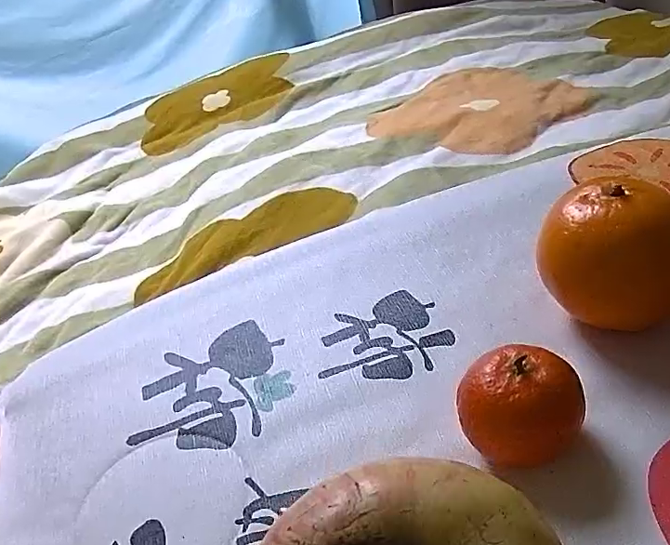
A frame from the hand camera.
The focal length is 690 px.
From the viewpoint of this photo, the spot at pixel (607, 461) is 0.19 m away.
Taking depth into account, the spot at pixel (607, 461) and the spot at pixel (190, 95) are 1.11 m apart.
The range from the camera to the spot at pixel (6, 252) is 0.91 m.
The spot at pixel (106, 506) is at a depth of 0.23 m.
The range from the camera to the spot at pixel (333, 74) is 1.10 m.
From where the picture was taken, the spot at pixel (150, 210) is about 0.91 m away.
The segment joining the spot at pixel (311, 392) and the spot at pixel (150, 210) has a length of 0.71 m.
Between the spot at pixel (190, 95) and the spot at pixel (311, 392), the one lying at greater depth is the spot at pixel (190, 95).
